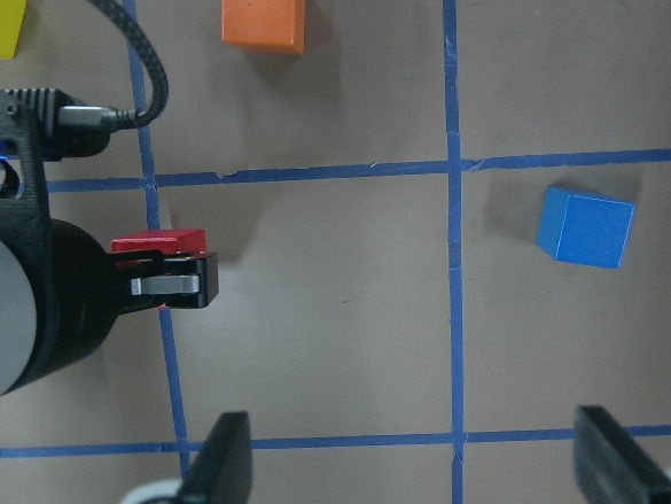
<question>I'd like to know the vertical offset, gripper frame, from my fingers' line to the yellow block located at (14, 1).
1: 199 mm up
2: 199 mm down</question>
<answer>1</answer>
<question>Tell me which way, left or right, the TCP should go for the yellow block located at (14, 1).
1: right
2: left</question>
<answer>2</answer>
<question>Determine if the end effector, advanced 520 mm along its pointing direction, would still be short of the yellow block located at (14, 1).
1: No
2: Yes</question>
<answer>1</answer>
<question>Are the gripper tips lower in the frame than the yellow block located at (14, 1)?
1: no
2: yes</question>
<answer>2</answer>
